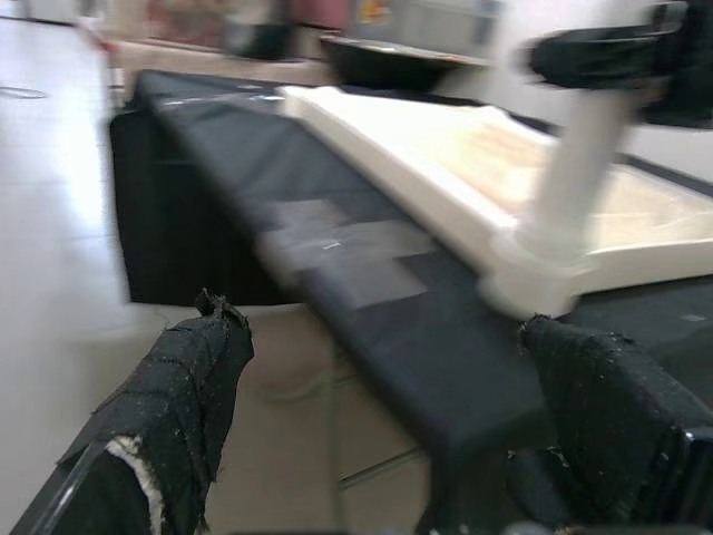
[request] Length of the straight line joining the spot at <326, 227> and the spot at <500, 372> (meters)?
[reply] 0.162
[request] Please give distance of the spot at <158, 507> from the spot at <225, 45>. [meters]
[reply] 1.114
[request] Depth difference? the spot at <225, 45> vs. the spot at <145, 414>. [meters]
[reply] 0.939
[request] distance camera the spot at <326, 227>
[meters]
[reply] 0.325
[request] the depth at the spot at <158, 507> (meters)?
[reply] 0.064
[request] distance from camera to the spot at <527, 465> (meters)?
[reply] 0.089
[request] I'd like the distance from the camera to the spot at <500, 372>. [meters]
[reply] 0.218
